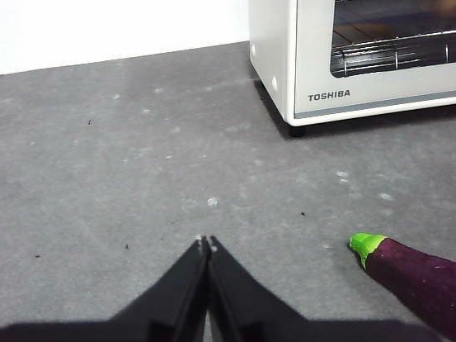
For the dark purple vegetable, what's the left/right correction for the gripper? No need to be exact.
Answer:
124 millimeters right
how much do we translate the arm in the plane perpendicular to the gripper's axis to target the oven
No need to be exact.
Answer:
106 millimeters right, 58 millimeters up
What's the remaining forward stroke to the dark purple vegetable? No need to be exact.
Answer:
Approximately 76 millimeters
The oven: still ahead of the fingertips after they advance 620 millimeters in the direction they face? (Y/N)
Answer:
N
